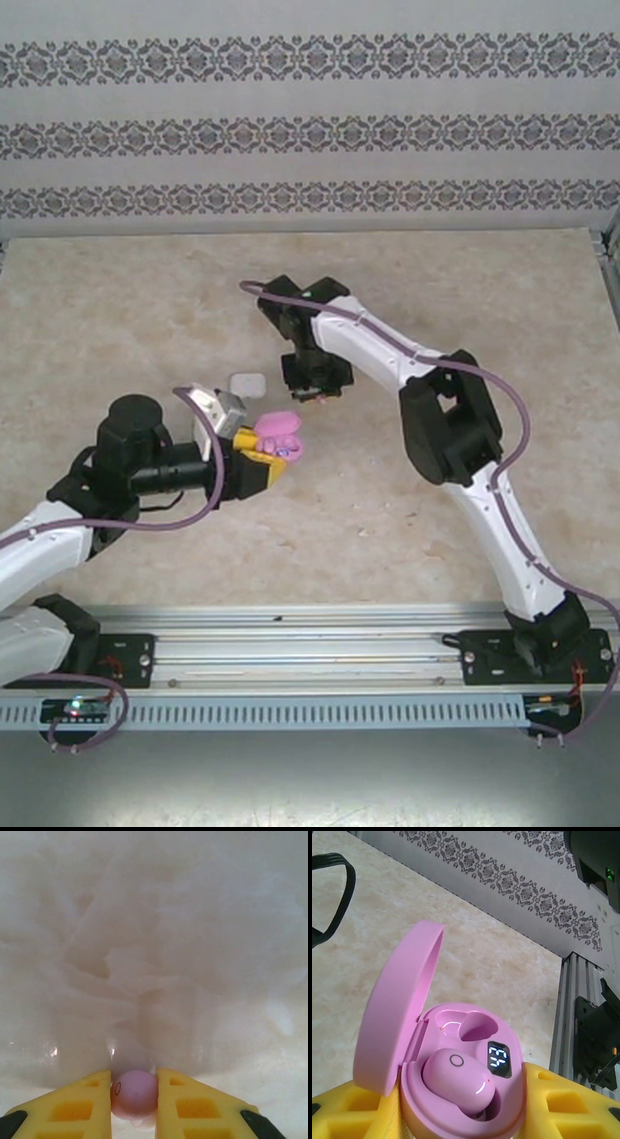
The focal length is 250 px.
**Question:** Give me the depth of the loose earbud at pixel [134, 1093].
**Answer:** 81 mm

